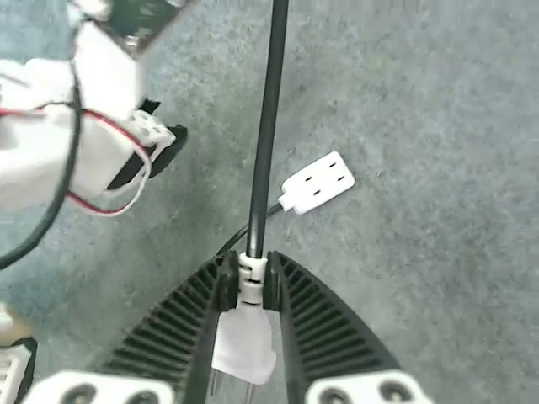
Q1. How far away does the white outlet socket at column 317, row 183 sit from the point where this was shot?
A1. 0.282 m

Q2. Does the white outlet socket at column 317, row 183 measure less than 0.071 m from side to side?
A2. Yes

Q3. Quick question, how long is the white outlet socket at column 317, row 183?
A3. 0.057 m

